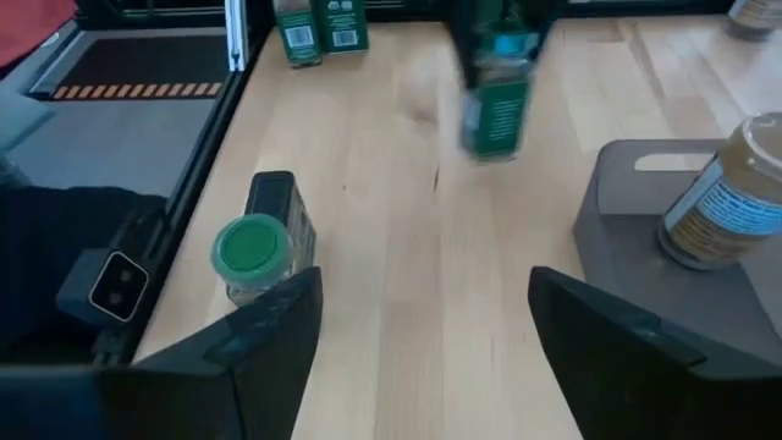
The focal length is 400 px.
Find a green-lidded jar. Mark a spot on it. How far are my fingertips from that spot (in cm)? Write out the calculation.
Where the fingertips would meet: pixel (429, 287), depth ≈ 10.9 cm
Green-lidded jar: pixel (253, 252), depth ≈ 21.9 cm
Ahead = object depth − fingertip depth = 21.9 − 10.9 = 11.0 cm
Right of the fingertips ≈ -8.6 cm
Down from the fingertips ≈ -0.1 cm
Total distance = √(ahead² + right² + down²) = √(11.0² + (-8.6)² + (-0.1)²) = 14.0 cm
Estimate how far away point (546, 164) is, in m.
0.385
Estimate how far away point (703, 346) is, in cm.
6.3
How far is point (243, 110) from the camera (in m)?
0.458
